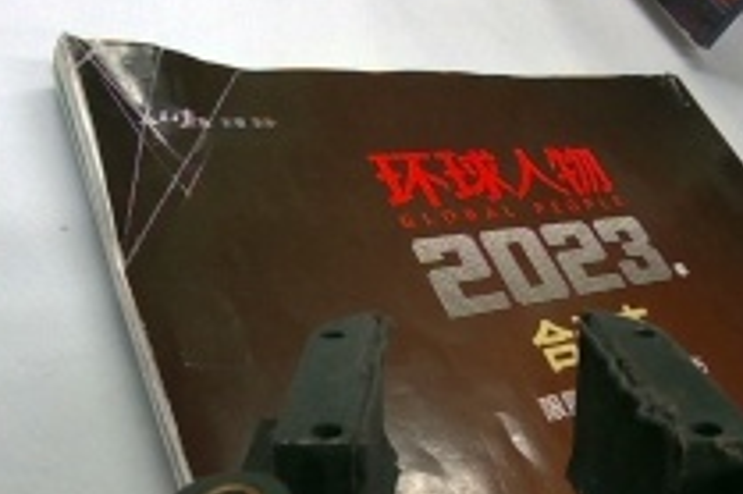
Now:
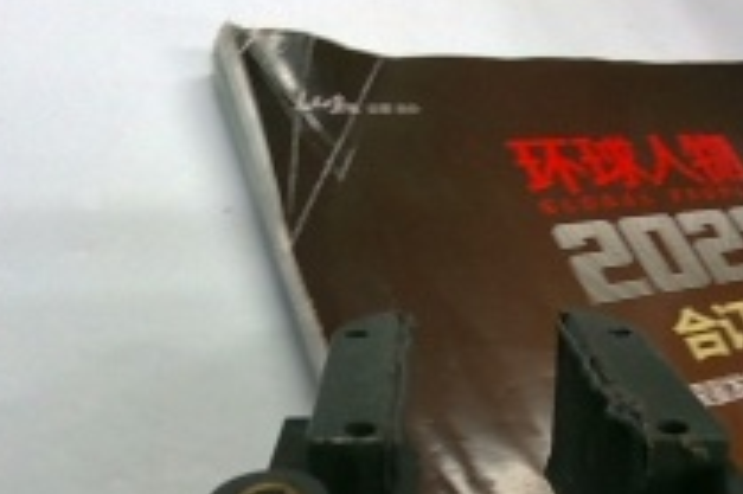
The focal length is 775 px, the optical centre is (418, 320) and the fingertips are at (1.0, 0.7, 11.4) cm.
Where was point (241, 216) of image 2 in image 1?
[79, 235]
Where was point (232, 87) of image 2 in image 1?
[69, 100]
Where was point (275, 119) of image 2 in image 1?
[118, 132]
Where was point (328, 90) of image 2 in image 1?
[176, 104]
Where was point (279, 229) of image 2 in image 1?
[113, 247]
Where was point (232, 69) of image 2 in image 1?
[70, 81]
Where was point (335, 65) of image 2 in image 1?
[186, 78]
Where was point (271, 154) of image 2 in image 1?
[105, 169]
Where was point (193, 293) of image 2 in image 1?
[20, 316]
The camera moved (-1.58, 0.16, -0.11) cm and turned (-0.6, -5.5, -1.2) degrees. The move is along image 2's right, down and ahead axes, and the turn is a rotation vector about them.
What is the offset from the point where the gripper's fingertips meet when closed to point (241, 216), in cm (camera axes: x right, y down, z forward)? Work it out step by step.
Match in image 1: (79, 235)
Lens distortion: small
With the camera's turn undone = (79, 235) rotated by (0.6, 5.5, 1.2) degrees = (166, 224)
Disparity in x = 166 − 241 = -75 px
Pixels from centre = 166 − 418 = -252 px
Depth = (focal length × move right − pixels from centre × move ahead) ÷ disparity = (775 × (-1.58) − (-252) × (-0.11)) ÷ (-75) = (-1224.5 − 27.72) ÷ (-75) = -1252.22 ÷ (-75) = 16.7 cm
Right of the camera = (x − centre x) × depth ÷ focal length = (241 − 418) × 16.7 ÷ 775 = -3.8 cm
Down from the camera = (y − centre y) × depth ÷ focal length = (216 − 320) × 16.7 ÷ 775 = -2.2 cm
Offset = (right, down, depth) − fingertips = (-3.8, -2.2, 16.7) − (1.0, 0.7, 11.4) = (-4.8, -2.9, 5.3) cm
Between the fingers? no
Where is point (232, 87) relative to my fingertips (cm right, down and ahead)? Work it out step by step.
Match in image 1: (69, 100)
Lens distortion: small
With the camera's turn undone = (69, 100) rotated by (0.6, 5.5, 1.2) degrees = (159, 93)
Disparity in x = 159 − 232 = -73 px
Pixels from centre = 159 − 418 = -259 px
Depth = (focal length × move right − pixels from centre × move ahead) ÷ disparity = (775 × (-1.58) − (-259) × (-0.11)) ÷ (-73) = (-1224.5 − 28.49) ÷ (-73) = -1252.99 ÷ (-73) = 17.2 cm
Right of the camera = (x − centre x) × depth ÷ focal length = (232 − 418) × 17.2 ÷ 775 = -4.1 cm
Down from the camera = (y − centre y) × depth ÷ focal length = (87 − 320) × 17.2 ÷ 775 = -5.2 cm
Offset = (right, down, depth) − fingertips = (-4.1, -5.2, 17.2) − (1.0, 0.7, 11.4) = (-5.1, -5.9, 5.8) cm
Between the fingers? no
